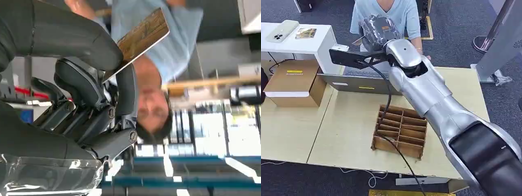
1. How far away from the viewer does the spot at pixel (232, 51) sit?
249 centimetres
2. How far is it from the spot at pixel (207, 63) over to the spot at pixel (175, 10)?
202 centimetres
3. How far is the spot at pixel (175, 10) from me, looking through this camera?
74 centimetres
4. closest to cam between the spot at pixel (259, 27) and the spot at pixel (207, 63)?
the spot at pixel (259, 27)
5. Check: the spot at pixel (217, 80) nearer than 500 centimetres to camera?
yes
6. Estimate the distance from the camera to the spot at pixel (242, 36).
249 centimetres
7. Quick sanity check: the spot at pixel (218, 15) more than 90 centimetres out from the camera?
yes
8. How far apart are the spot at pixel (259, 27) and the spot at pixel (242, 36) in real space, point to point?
255 centimetres
